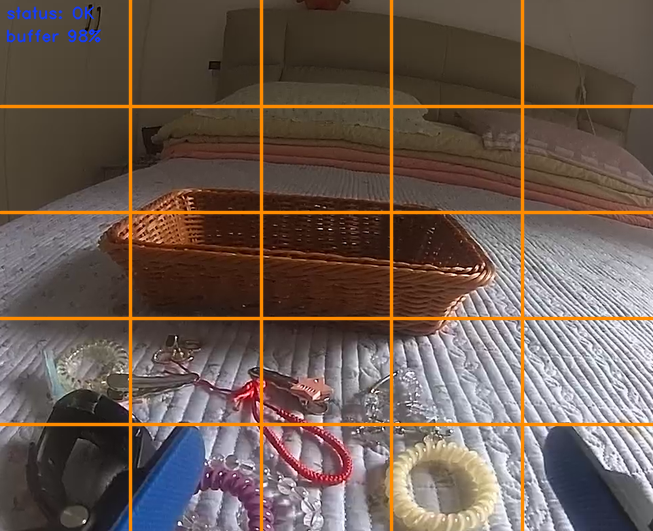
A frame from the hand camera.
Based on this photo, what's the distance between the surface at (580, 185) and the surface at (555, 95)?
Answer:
About 0.706 metres.
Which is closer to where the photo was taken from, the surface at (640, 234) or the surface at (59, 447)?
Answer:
The surface at (59, 447).
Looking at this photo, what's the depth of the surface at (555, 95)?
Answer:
About 1.564 metres.
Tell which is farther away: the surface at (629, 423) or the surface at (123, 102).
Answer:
The surface at (123, 102).
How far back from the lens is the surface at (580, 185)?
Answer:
About 1.129 metres.
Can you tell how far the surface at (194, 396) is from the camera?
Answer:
About 0.224 metres.
